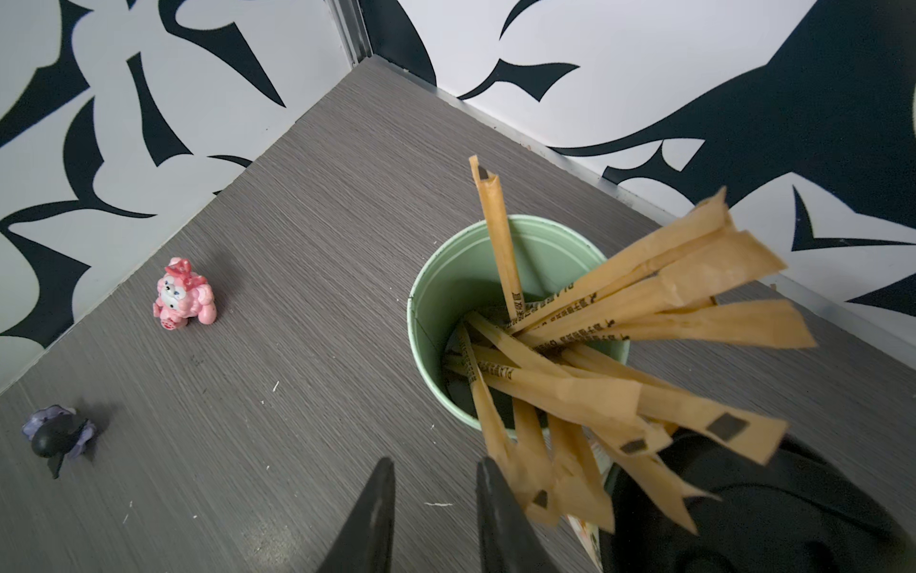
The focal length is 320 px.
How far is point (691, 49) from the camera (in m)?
0.247
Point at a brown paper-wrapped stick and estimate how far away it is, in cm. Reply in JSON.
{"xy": [707, 217], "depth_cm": 10.3}
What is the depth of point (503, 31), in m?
0.339
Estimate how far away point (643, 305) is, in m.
0.118
